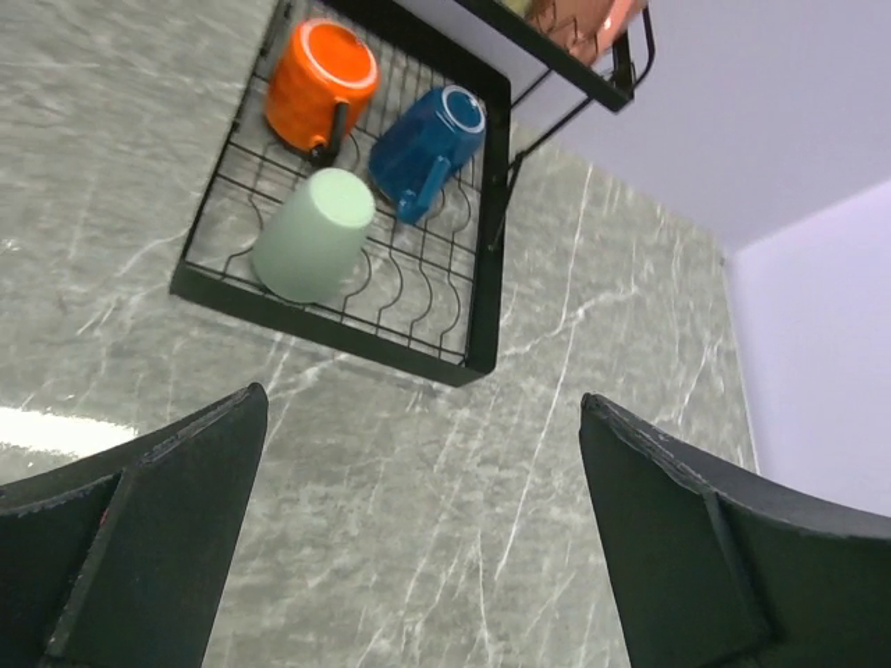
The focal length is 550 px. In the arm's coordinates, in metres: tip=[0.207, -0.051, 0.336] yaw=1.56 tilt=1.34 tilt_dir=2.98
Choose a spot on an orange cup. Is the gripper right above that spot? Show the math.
Orange cup: pixel (326, 75)
Going straight down, the gripper lands at: (193, 505)
Offset right in the picture: about 0.020 m
Offset up in the picture: about 0.340 m
Picture right, in the arm's axes = (cos(yaw), sin(yaw)) = (cos(1.56), sin(1.56)) = (0.011, 1.000)
Picture up, in the arm's axes = (-sin(yaw), cos(yaw)) = (-1.000, 0.011)
Move = offset right * picture right + offset up * picture up = 0.020 * (0.011, 1.000) + 0.340 * (-1.000, 0.011) = (-0.340, 0.024) m
New position = tip + move = (0.207, -0.051) + (-0.340, 0.024) = (-0.133, -0.027) m
Length of the move = sqrt((-0.340)^2 + 0.024^2) = 0.341 m
Lined up (within 0.02 m)? 0.341 >= 0.02, so no
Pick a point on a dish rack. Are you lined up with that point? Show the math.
Dish rack: pixel (415, 309)
Going straight down, the gripper lands at: (193, 505)
Offset right in the picture: about 0.179 m
Offset up in the picture: about 0.211 m
Picture right, in the arm's axes = (cos(yaw), sin(yaw)) = (cos(1.56), sin(1.56)) = (0.011, 1.000)
Picture up, in the arm's axes = (-sin(yaw), cos(yaw)) = (-1.000, 0.011)
Move = offset right * picture right + offset up * picture up = 0.179 * (0.011, 1.000) + 0.211 * (-1.000, 0.011) = (-0.209, 0.181) m
New position = tip + move = (0.207, -0.051) + (-0.209, 0.181) = (-0.002, 0.130) m
Length of the move = sqrt((-0.209)^2 + 0.181^2) = 0.276 m
Lined up (within 0.02 m)? 0.276 >= 0.02, so no
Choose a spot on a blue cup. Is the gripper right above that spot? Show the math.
Blue cup: pixel (437, 135)
Going straight down, the gripper lands at: (193, 505)
Offset right in the picture: about 0.125 m
Offset up in the picture: about 0.320 m
Picture right, in the arm's axes = (cos(yaw), sin(yaw)) = (cos(1.56), sin(1.56)) = (0.011, 1.000)
Picture up, in the arm's axes = (-sin(yaw), cos(yaw)) = (-1.000, 0.011)
Move = offset right * picture right + offset up * picture up = 0.125 * (0.011, 1.000) + 0.320 * (-1.000, 0.011) = (-0.319, 0.129) m
New position = tip + move = (0.207, -0.051) + (-0.319, 0.129) = (-0.112, 0.078) m
Length of the move = sqrt((-0.319)^2 + 0.129^2) = 0.344 m
Lined up (within 0.02 m)? 0.344 >= 0.02, so no
